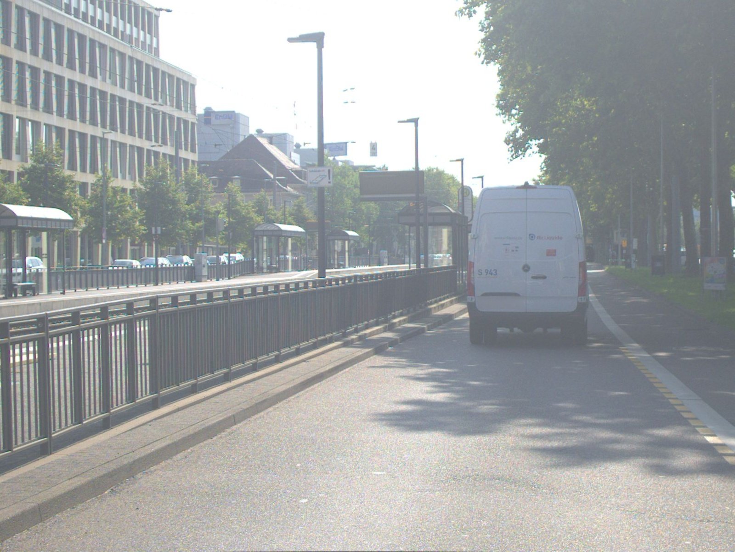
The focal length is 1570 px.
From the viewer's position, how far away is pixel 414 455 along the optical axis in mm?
11805

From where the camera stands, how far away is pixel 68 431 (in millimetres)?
10836

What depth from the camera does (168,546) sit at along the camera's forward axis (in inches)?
316

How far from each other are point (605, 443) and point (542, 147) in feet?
161

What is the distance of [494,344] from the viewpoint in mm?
26027

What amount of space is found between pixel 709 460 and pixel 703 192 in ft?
216

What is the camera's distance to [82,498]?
9.06 m

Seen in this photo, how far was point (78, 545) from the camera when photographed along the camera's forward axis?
26.4ft

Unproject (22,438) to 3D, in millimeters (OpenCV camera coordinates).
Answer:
(-2592, 1208, 11783)

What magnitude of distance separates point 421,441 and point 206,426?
1752mm

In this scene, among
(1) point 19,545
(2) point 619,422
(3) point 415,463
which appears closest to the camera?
(1) point 19,545

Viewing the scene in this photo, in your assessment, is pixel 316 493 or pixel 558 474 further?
pixel 558 474

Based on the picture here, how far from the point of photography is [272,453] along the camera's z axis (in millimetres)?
11801

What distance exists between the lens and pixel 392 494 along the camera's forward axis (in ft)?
32.2

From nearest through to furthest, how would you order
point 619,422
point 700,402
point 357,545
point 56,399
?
point 357,545 → point 56,399 → point 619,422 → point 700,402

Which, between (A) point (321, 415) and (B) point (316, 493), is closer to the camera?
(B) point (316, 493)

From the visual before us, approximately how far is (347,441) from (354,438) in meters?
0.34

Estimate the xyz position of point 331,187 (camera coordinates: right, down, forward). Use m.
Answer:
(-0.54, -1.32, 23.65)

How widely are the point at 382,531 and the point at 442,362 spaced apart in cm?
1310

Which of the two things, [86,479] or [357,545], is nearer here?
[357,545]

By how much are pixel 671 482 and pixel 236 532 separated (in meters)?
3.54

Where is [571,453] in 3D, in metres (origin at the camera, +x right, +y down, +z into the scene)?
(1.58, 1.36, 12.25)

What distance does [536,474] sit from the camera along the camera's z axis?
11008 millimetres
